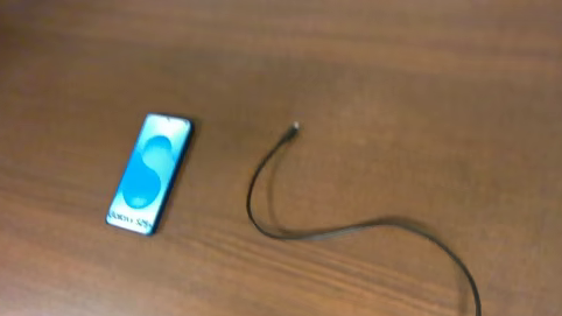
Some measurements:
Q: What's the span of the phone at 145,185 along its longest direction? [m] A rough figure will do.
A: 0.16 m
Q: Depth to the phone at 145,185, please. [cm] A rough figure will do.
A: 49 cm
